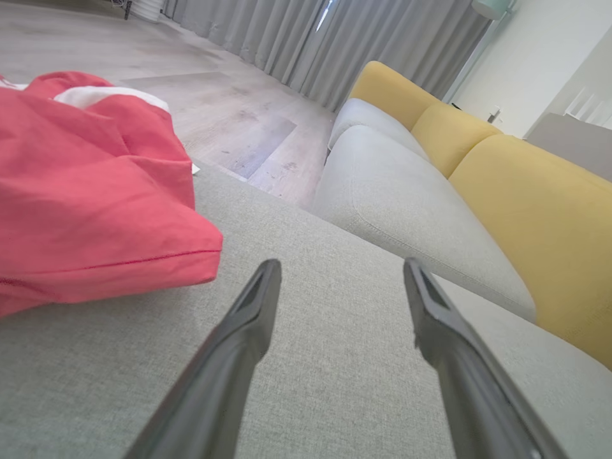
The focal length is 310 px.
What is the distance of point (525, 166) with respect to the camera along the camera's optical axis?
1069mm

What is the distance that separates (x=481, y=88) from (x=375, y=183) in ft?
7.823

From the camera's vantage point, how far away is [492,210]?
110.6cm

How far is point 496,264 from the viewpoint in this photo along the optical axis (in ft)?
2.349

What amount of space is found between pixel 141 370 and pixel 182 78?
6.847 feet

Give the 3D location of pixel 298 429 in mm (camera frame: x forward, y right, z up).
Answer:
(184, -5, -122)

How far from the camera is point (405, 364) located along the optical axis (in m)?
0.258

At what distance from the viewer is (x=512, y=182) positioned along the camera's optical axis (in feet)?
3.576

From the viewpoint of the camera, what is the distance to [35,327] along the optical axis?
173 millimetres

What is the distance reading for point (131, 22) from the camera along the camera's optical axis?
244.7cm

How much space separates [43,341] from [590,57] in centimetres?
221.6

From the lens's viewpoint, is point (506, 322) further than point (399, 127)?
No

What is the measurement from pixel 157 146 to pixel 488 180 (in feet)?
4.377

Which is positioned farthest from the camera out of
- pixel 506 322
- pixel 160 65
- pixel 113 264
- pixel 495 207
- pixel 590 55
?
pixel 160 65

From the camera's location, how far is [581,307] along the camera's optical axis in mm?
638

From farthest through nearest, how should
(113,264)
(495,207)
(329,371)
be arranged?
1. (495,207)
2. (329,371)
3. (113,264)

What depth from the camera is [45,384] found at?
0.512ft

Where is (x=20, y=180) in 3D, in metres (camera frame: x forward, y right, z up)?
(0.141, -0.121, 0.021)

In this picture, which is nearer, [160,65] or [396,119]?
[160,65]

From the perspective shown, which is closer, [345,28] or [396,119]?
[396,119]

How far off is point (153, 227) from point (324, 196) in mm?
718

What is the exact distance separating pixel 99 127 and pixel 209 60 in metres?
2.817

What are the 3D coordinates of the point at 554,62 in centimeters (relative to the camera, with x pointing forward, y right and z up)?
(165.8, 144.6, 98.6)
